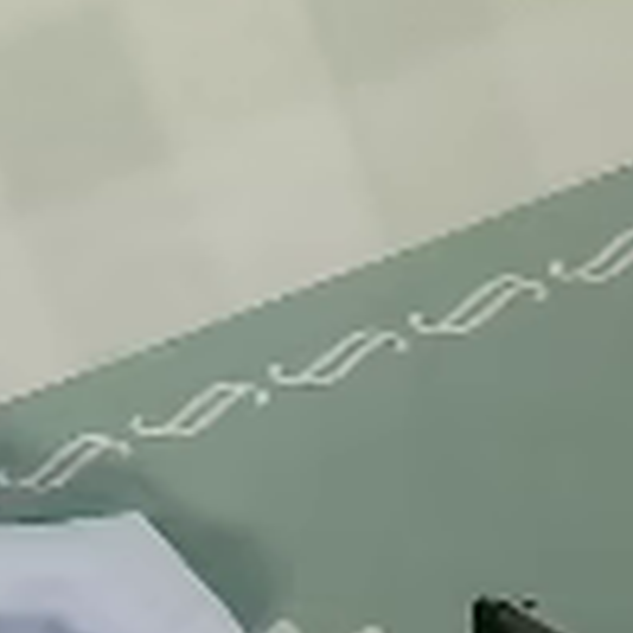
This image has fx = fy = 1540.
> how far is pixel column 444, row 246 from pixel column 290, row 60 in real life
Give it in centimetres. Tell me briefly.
Around 5.6 centimetres.
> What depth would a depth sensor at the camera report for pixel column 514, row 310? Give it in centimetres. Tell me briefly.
Depth: 36.6 centimetres.
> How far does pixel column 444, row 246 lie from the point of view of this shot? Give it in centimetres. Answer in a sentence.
It's roughly 36.2 centimetres from the lens.
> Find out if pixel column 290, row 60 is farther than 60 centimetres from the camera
No.
